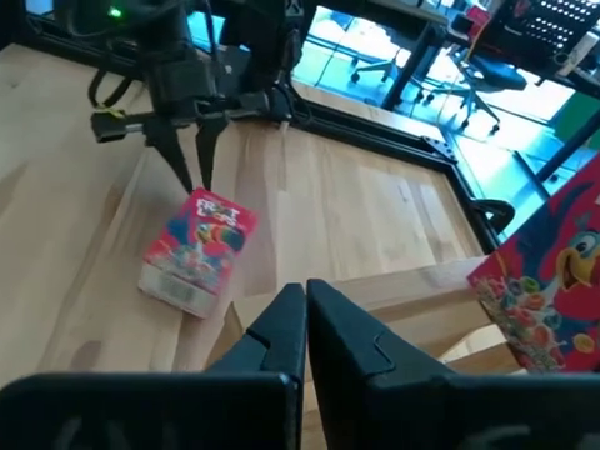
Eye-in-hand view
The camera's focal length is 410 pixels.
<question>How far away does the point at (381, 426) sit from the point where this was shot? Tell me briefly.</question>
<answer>About 5.4 cm from the camera.</answer>
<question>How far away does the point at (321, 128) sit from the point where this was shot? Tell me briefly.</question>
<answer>About 68.2 cm from the camera.</answer>
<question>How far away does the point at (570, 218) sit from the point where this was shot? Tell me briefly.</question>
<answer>About 21.5 cm from the camera.</answer>
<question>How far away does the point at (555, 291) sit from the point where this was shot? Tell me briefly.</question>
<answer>About 21.9 cm from the camera.</answer>
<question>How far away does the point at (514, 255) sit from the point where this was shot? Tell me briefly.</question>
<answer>About 24.0 cm from the camera.</answer>
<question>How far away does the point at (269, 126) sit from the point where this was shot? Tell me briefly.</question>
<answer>About 64.8 cm from the camera.</answer>
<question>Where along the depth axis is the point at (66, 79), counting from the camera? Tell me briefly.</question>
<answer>It's 53.7 cm away.</answer>
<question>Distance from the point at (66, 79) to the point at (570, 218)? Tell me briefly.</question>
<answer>I get 59.8 cm.</answer>
